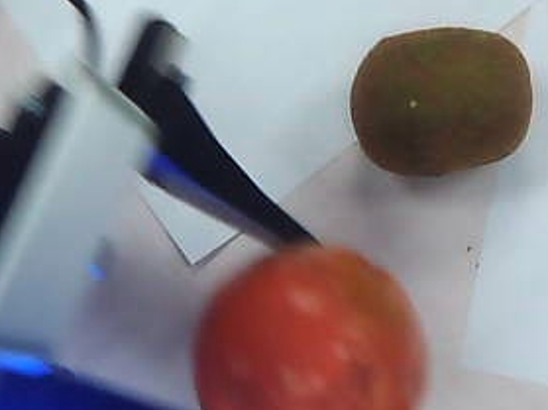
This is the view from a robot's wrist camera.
Is the kiwi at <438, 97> thinner than 2.8 cm in width? True or false?
false
Given that the fruit at <313, 354> won't move, must the kiwi go left or right to reach it?
left
To be placed on the kiwi, does the fruit at <313, 354> have to go down or up in the frame?
up
